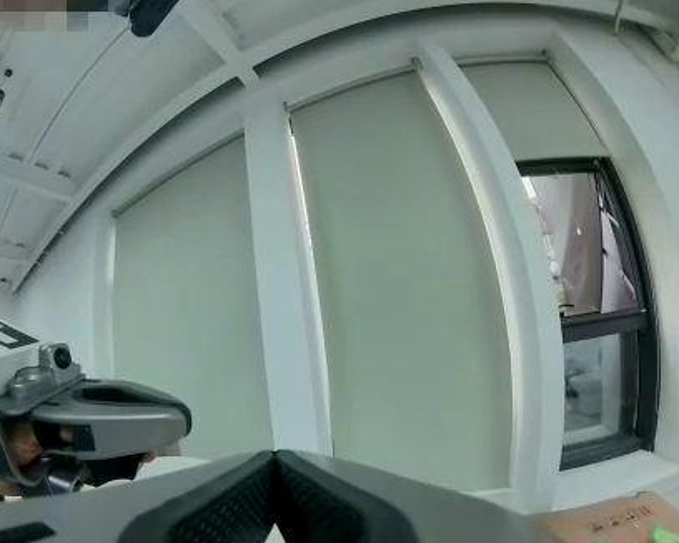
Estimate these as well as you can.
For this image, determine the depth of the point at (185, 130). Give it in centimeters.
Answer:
The point at (185, 130) appears at a camera distance of 134.9 centimetres.
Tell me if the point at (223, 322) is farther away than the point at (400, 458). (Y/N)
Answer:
Y
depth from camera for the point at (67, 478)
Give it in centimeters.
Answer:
Measured from the camera, the point at (67, 478) is 7.6 centimetres away.
